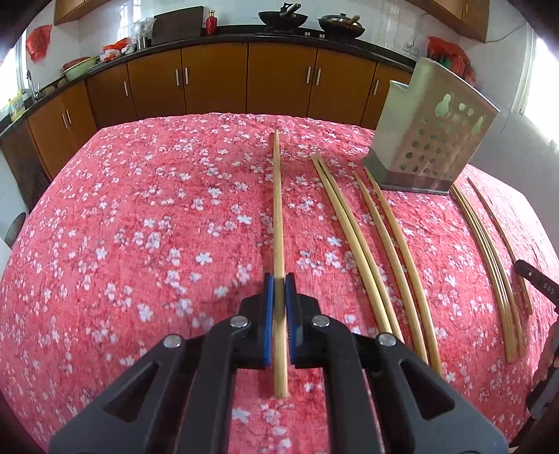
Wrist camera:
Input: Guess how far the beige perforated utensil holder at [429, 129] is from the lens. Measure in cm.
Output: 14.6
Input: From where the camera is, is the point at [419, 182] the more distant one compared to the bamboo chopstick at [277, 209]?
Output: Yes.
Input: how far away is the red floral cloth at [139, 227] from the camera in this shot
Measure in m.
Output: 0.146
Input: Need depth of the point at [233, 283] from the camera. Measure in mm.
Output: 128
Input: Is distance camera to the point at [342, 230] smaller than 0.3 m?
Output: Yes.
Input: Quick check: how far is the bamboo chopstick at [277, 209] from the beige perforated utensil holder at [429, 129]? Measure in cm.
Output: 16.2
